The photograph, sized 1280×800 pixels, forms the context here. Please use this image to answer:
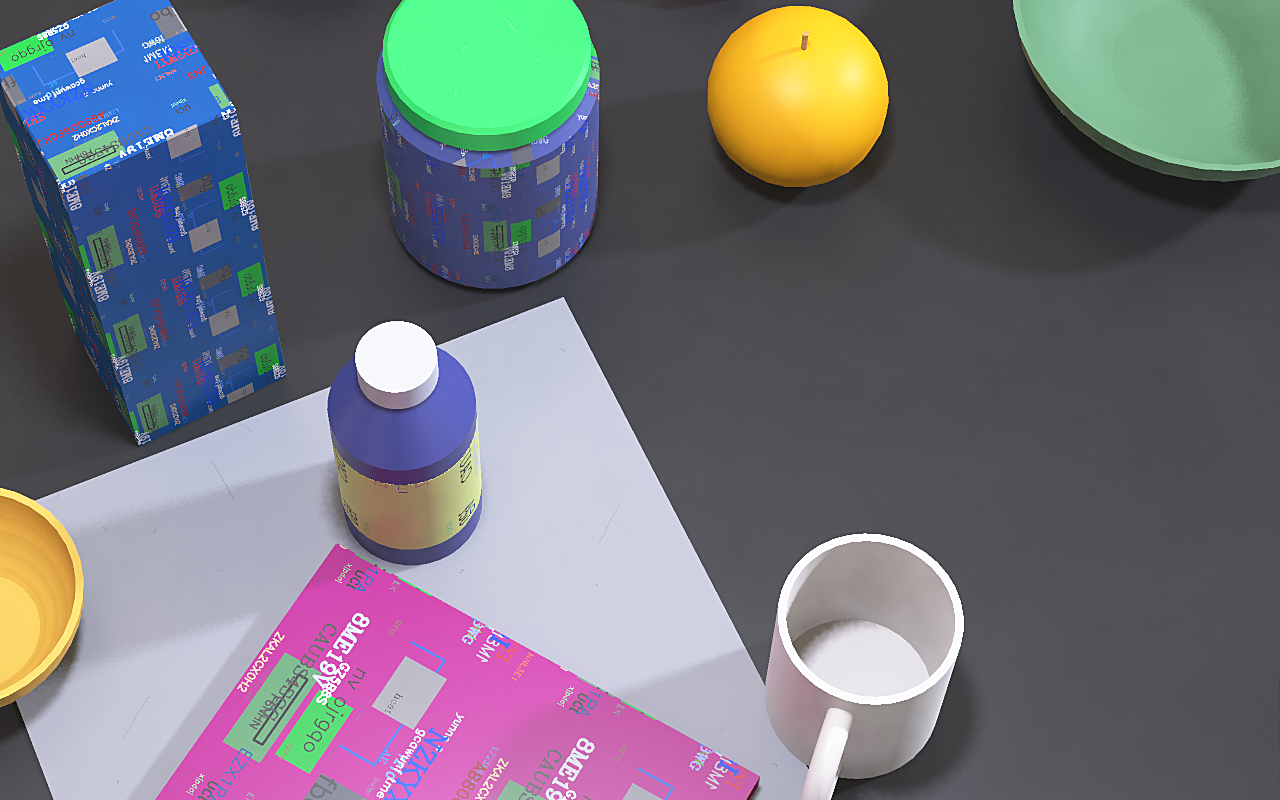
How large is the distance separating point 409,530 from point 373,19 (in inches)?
10.77

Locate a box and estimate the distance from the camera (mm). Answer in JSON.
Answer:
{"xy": [145, 211], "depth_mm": 981}

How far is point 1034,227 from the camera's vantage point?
117.6 centimetres

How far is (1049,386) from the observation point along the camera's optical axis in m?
1.139

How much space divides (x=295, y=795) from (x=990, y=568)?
29.2cm

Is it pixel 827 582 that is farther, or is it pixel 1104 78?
pixel 1104 78

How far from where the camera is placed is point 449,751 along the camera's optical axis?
1043 mm

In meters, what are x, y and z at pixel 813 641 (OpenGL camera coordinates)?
(0.069, -0.096, -1.076)

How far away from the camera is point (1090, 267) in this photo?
3.828 ft

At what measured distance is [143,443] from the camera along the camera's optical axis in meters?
1.114

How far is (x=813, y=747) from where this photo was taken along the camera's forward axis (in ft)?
3.402

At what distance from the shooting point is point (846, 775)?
3.446 ft

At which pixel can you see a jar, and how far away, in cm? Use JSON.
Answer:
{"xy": [490, 136], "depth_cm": 105.4}

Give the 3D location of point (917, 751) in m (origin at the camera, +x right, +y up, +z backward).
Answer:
(0.108, -0.136, -1.056)

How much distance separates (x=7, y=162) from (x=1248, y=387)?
54.0cm

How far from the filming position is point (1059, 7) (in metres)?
1.212

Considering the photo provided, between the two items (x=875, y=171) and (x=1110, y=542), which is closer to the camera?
(x=1110, y=542)

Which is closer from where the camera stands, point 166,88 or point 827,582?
point 166,88

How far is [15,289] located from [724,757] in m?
0.364
